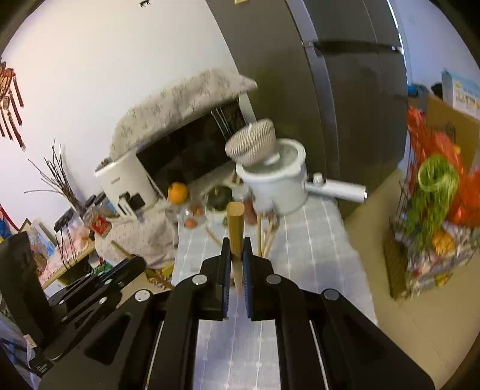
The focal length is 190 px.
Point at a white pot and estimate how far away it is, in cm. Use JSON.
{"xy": [280, 180], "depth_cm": 52.4}
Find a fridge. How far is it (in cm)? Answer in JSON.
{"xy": [325, 64], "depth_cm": 37.9}
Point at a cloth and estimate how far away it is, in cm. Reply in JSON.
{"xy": [164, 111], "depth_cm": 56.2}
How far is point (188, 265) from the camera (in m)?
0.61
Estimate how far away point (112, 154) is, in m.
0.52
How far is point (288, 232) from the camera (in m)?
0.58
